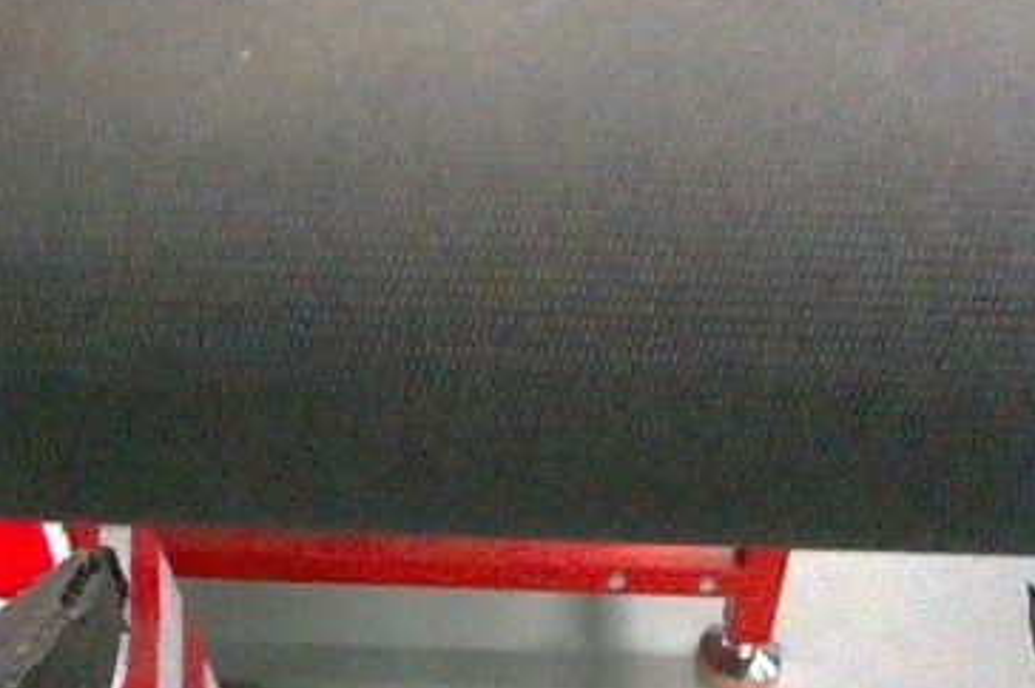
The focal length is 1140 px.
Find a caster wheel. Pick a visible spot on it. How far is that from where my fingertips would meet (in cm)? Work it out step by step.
Where the fingertips would meet: pixel (569, 584), depth ≈ 10.1 cm
Caster wheel: pixel (729, 669), depth ≈ 108.5 cm
Forward = object depth − fingertip depth = 108.5 − 10.1 = 98.4 cm
Right of the fingertips ≈ 24.0 cm
Down from the fingertips ≈ 30.5 cm
Distance = √(forward² + right² + down²) = √(98.4² + 24.0² + 30.5²) = 105.8 cm
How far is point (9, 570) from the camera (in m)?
0.62
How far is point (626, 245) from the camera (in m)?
0.18
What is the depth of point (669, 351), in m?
0.18
